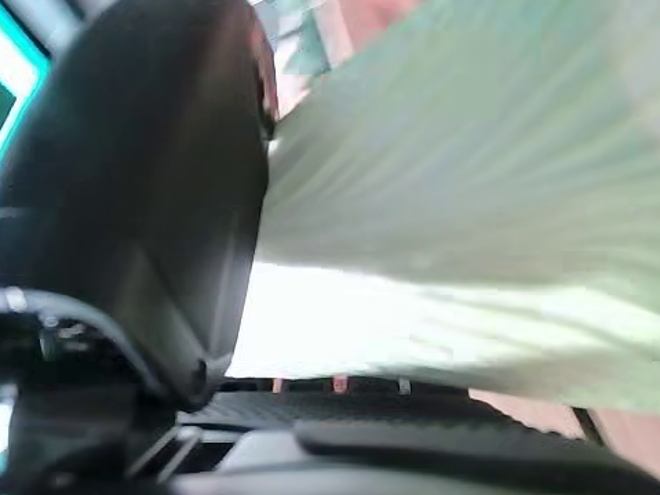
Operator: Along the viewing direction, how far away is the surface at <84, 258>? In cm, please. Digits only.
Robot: 4.7
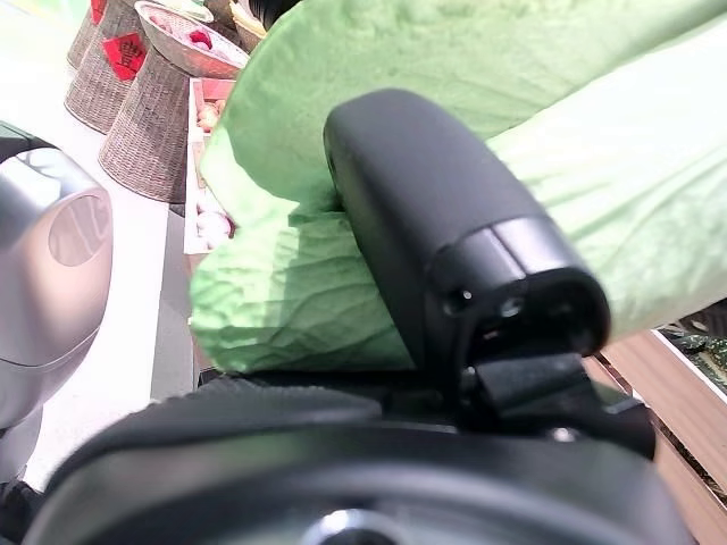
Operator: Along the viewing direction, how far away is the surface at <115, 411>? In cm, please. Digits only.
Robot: 70.9
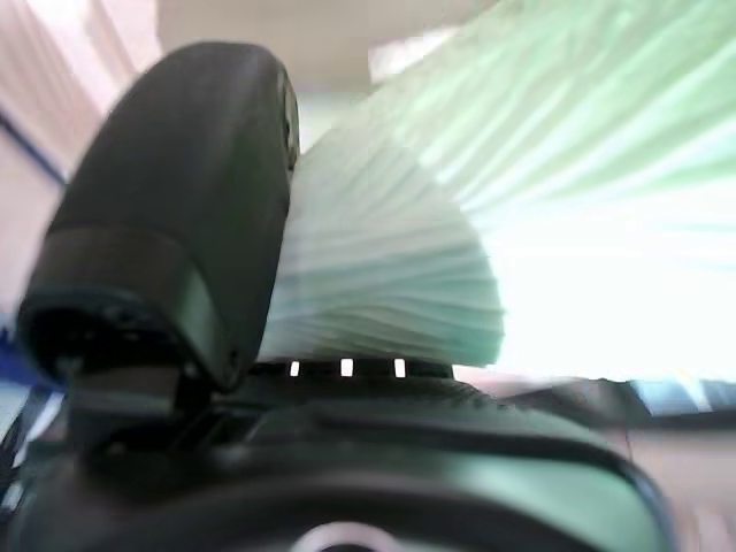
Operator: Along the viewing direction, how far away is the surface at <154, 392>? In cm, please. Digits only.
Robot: 5.2
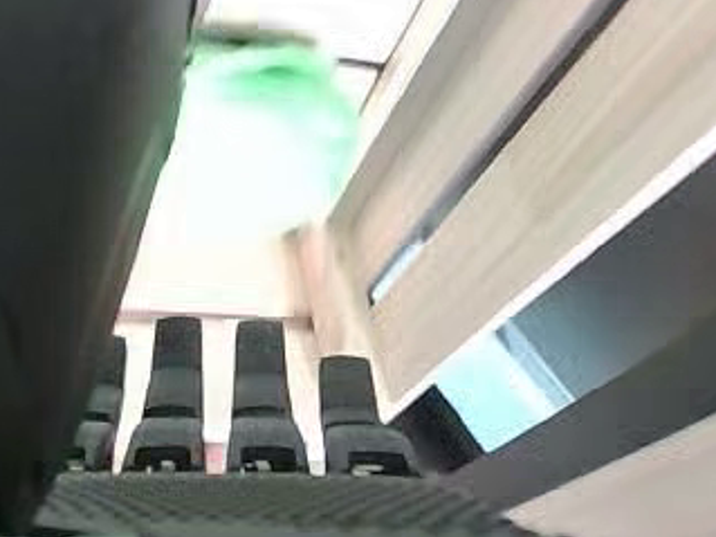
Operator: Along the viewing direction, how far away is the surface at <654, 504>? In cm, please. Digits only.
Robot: 26.8
